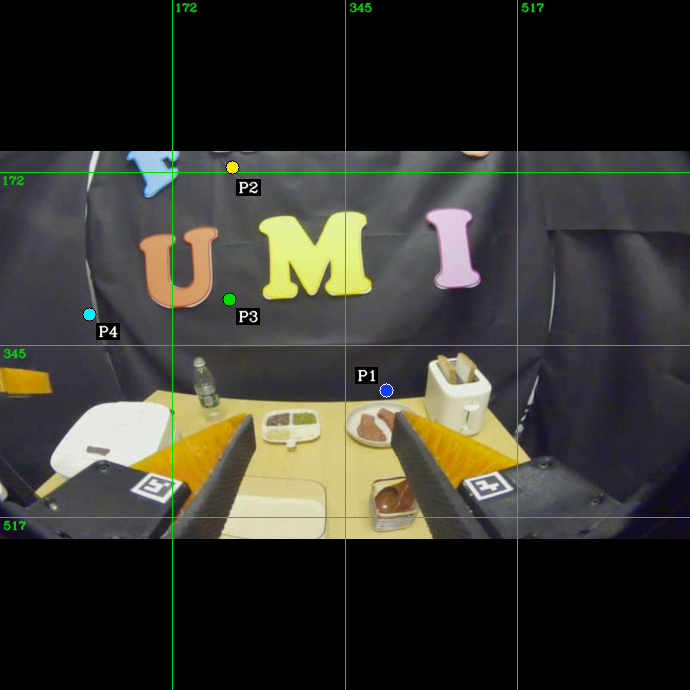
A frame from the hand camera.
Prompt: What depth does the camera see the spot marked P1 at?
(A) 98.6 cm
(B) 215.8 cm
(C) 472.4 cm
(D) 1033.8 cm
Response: A

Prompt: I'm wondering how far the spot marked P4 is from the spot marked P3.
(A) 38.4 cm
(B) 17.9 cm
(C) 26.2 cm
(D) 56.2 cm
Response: D

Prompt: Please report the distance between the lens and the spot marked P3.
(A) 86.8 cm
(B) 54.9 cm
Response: A

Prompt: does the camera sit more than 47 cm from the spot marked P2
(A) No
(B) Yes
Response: B

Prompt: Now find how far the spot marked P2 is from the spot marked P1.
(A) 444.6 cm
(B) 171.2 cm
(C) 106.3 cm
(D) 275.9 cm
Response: C

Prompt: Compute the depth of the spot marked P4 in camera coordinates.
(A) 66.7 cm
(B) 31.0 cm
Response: A

